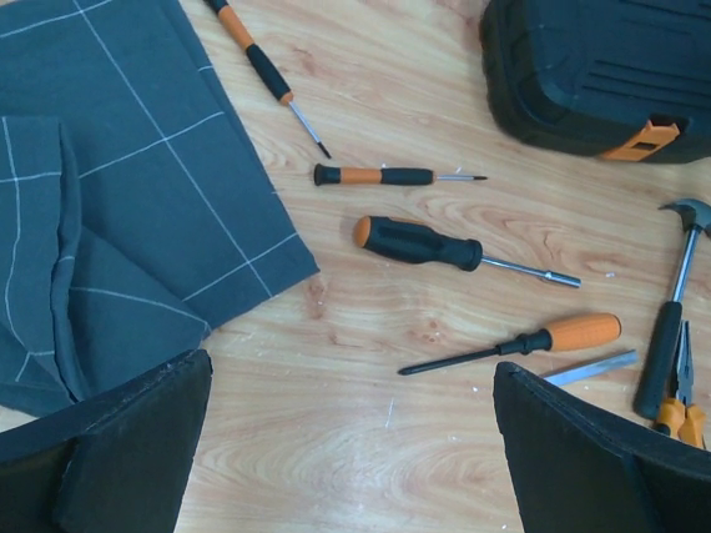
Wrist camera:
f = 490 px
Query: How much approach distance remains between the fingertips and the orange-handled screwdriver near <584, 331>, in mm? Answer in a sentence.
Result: The along-axis distance from the fingertips to the orange-handled screwdriver near <584, 331> works out to 148 millimeters.
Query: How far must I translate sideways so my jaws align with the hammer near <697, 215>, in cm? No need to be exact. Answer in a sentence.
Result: To line the gripper up with the hammer near <697, 215>, it needs to move 31 centimeters right.
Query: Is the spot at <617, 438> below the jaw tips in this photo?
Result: Yep.
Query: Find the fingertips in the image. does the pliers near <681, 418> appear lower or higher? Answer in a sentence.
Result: The pliers near <681, 418> is lower in the image.
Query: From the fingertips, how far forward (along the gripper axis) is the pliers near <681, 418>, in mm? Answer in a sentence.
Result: In the gripper's forward direction, the gap from the tips to the pliers near <681, 418> measures 108 millimeters.
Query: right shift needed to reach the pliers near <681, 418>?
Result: Yep
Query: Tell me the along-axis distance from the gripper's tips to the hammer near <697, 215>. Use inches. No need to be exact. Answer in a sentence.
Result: Counting only the direction the gripper points, the hammer near <697, 215> is ahead of the jaw tips by 11 inches.
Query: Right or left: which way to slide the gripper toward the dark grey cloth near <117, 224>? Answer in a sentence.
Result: Relative to the gripper, the dark grey cloth near <117, 224> is on the left.
